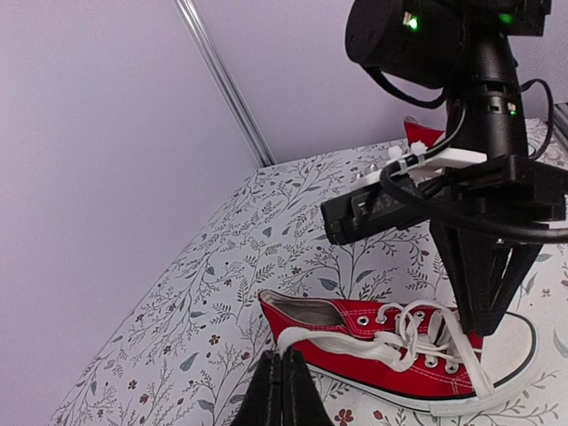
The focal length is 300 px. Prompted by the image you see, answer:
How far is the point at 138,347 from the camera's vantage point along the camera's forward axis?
15.70 inches

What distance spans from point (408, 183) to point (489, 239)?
5.8cm

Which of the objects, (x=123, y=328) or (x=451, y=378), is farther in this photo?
(x=123, y=328)

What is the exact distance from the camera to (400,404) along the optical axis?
18.8 cm

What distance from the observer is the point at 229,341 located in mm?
344

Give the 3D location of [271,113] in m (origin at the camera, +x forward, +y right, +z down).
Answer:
(0.758, -0.026, -0.248)

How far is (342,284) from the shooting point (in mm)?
347

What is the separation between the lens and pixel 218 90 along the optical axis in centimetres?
73.6

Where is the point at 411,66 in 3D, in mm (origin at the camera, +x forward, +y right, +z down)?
(146, 73, -80)

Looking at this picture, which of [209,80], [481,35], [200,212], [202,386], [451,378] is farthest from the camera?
[209,80]

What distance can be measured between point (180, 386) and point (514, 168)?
0.381m

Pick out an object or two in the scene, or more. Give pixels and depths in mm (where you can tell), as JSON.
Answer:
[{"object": "shoe", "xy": [416, 363], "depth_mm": 184}, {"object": "white lace", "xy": [342, 344]}]

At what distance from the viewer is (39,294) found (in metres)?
0.357

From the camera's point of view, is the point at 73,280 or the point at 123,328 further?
the point at 123,328

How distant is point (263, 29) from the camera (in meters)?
0.620

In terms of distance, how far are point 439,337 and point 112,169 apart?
0.547m

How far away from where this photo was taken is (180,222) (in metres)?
0.610

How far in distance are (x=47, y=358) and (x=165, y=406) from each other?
0.806 ft
